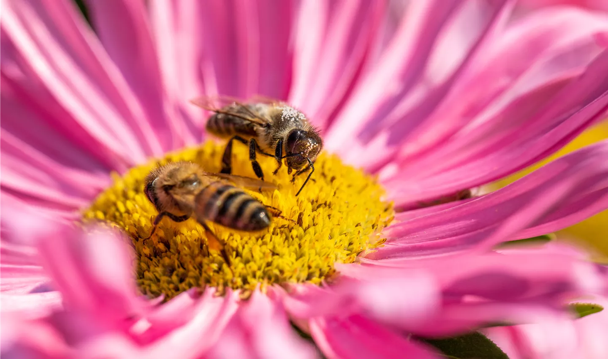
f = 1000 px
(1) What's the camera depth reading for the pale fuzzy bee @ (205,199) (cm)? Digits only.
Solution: 8.8
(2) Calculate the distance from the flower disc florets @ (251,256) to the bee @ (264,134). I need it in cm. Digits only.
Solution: 1.5
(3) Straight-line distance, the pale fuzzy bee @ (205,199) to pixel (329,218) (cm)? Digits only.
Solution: 1.4
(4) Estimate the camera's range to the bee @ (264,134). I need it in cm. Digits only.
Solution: 10.1
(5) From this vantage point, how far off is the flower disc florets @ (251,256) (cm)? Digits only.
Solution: 9.1
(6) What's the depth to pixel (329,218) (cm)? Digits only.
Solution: 9.7
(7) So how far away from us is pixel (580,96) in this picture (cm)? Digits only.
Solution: 9.4
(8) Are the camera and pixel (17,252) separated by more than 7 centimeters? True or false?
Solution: True
